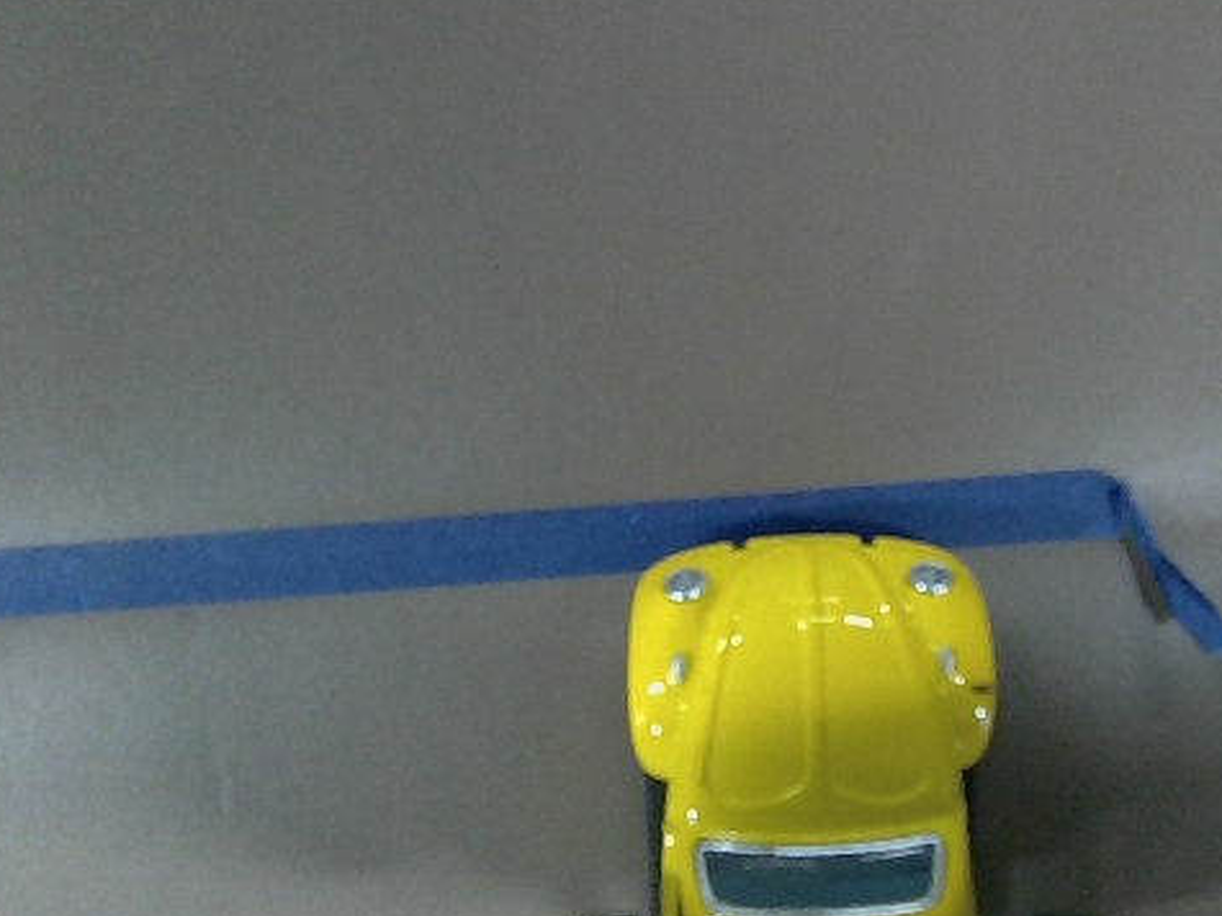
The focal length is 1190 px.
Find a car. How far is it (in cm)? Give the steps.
Location: (811, 675)
Opposite edges: (657, 846), (968, 846)
Apparent size = 968 − 657 = 311 px
Real size ≈ 3.9 cm
Distance = focal length × real size / apparent size = 1190 × 3.9 / 311 = 14.9 cm
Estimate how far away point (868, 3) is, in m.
0.165
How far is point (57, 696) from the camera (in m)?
0.178
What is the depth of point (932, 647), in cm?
15.3
